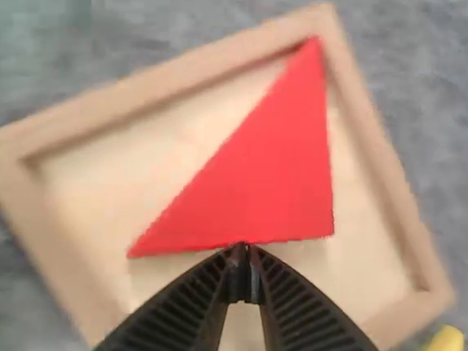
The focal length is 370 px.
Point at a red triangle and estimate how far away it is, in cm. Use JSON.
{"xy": [261, 184], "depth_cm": 13.1}
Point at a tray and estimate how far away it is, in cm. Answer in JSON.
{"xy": [164, 77], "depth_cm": 12.4}
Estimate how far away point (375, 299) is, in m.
0.149
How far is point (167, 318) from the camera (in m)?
0.091
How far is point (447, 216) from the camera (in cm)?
15.7
